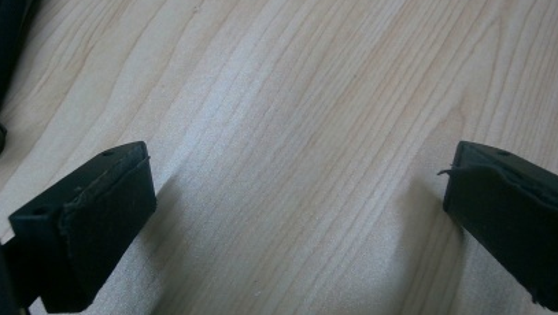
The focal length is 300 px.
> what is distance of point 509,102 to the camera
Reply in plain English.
Approximately 11.2 cm.
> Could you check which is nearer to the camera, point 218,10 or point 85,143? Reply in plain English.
Point 85,143 is closer.
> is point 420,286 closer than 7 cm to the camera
No
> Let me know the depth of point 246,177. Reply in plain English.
Estimated at 9.9 cm.
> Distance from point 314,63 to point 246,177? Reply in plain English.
~5.4 cm
